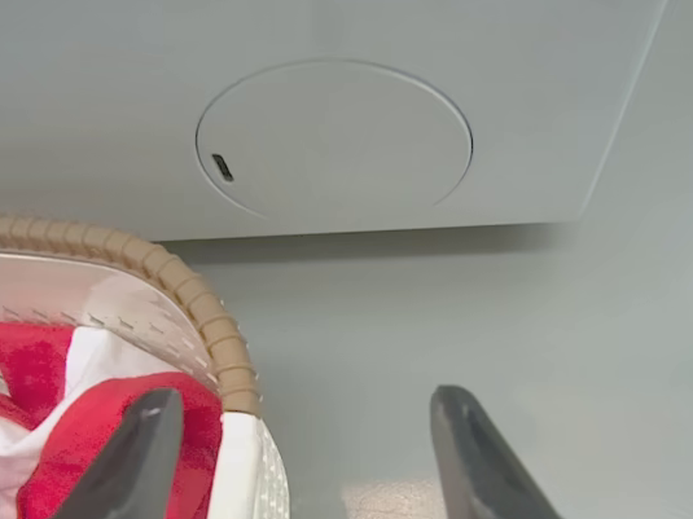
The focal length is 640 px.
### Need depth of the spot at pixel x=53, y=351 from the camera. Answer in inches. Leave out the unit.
9.2

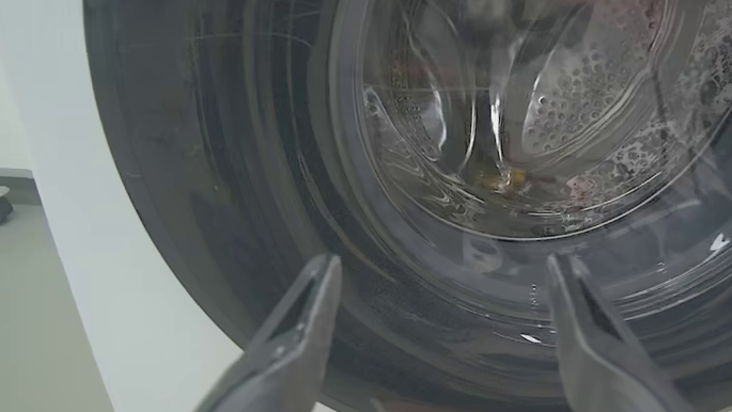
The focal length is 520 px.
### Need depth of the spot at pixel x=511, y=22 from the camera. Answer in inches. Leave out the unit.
11.7

